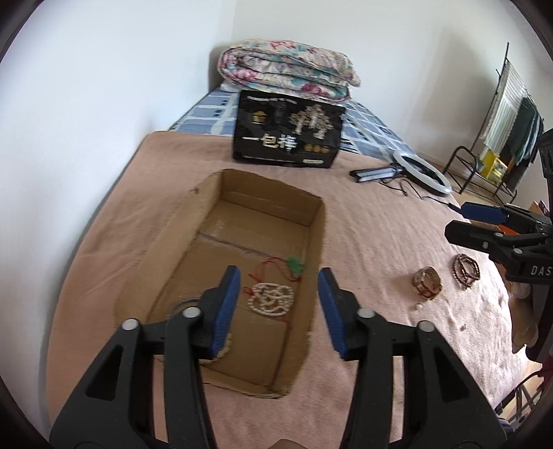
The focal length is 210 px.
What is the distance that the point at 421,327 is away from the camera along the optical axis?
6.1 cm

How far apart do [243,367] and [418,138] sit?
216.1 centimetres

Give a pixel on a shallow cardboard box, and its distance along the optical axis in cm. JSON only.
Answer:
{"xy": [162, 242], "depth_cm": 21.2}

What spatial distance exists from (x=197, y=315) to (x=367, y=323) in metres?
0.07

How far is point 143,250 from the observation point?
0.25m

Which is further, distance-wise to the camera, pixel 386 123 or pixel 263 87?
pixel 386 123

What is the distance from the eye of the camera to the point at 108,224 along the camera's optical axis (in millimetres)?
259

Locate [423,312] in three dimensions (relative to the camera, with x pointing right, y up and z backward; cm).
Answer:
(22.6, -14.6, -24.9)

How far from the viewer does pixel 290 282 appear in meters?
0.26

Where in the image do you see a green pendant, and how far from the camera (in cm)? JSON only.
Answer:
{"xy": [294, 266], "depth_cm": 27.3}

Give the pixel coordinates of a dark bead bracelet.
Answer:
(467, 271)

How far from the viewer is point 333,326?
8.0 cm

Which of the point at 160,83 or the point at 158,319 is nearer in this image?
the point at 158,319

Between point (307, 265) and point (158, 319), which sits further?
point (307, 265)

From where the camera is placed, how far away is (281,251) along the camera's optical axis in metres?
0.29

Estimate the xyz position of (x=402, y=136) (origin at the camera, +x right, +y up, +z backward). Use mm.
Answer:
(1133, 743, -1591)

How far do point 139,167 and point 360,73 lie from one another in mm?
1575

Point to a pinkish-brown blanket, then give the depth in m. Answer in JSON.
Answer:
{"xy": [363, 221], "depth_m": 0.373}

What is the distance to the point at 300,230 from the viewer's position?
1.060 ft

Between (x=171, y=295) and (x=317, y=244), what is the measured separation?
0.18m

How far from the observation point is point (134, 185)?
13.01 inches

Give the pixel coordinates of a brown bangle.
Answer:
(427, 282)

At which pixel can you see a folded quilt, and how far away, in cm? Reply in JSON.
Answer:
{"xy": [290, 69], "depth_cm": 87.1}
